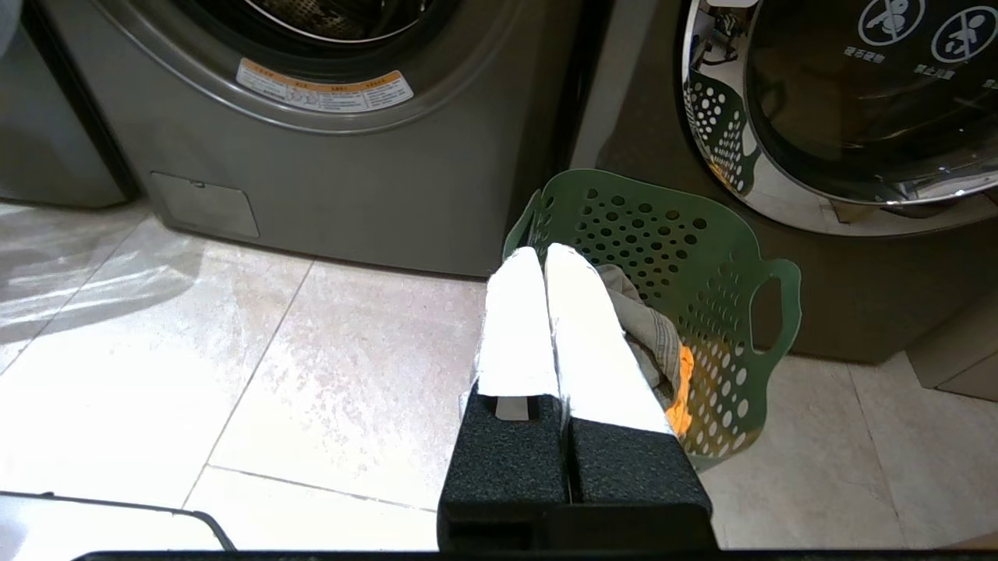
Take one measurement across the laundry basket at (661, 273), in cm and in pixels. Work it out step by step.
Physical size ≈ 35.8 cm
Edges: (567, 170), (766, 389)
Size in the image = √((766 - 567)² + (389 - 170)²) = 296 px
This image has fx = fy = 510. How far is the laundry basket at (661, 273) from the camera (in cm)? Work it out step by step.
Distance = focal length · physical size / size in the image = 510 · 35.8 / 296 = 61.7 cm
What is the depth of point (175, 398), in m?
0.735
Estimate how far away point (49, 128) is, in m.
0.799
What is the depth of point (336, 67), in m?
0.637
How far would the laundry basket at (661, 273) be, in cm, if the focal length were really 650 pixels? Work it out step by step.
Distance = focal length · physical size / size in the image = 650 · 35.8 / 296 = 78.6 cm
